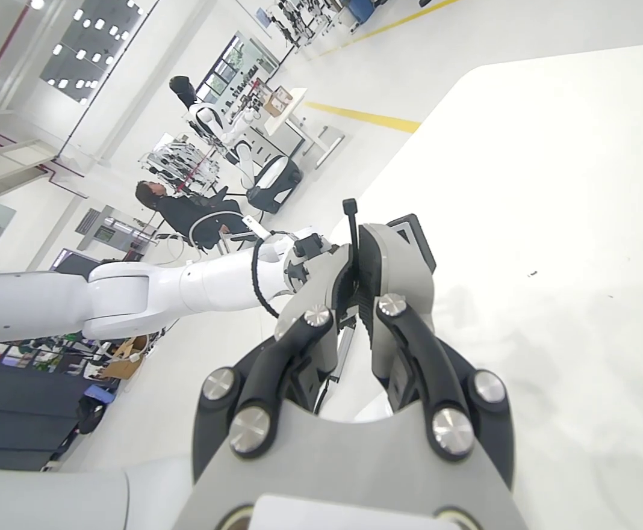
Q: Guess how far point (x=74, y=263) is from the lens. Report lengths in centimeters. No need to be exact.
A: 427 centimeters
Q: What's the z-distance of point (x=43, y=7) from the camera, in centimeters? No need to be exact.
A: 440 centimeters
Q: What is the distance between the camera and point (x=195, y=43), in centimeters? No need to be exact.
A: 500 centimeters
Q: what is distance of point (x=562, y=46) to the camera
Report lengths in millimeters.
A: 1163 millimeters
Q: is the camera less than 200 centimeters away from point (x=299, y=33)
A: no
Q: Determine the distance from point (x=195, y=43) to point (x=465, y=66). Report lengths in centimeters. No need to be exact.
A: 545 centimeters
